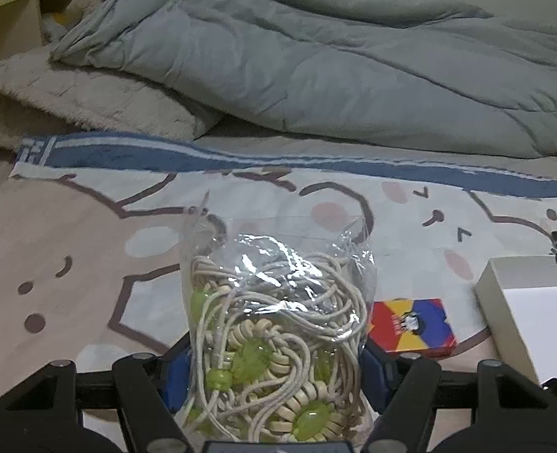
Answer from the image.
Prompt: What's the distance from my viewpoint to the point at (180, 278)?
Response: 0.39 m

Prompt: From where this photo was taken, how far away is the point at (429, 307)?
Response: 0.35 m

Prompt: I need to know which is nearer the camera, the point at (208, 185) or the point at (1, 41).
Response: the point at (208, 185)

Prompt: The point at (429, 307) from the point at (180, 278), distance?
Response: 0.26 m

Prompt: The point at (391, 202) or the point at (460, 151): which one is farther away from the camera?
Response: the point at (460, 151)

